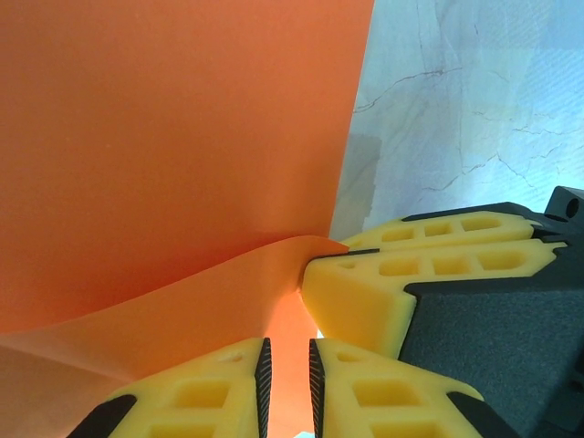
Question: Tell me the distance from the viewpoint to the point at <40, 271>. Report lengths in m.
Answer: It's roughly 0.064 m from the lens.

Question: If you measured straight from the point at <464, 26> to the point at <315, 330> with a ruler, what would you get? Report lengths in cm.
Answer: roughly 11.9 cm

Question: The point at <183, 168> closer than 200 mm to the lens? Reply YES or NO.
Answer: YES.

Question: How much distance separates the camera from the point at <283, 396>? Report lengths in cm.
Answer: Looks like 13.1 cm.

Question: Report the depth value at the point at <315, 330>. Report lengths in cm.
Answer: It's roughly 12.9 cm from the lens.

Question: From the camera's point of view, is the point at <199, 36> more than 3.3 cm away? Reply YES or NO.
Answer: YES.

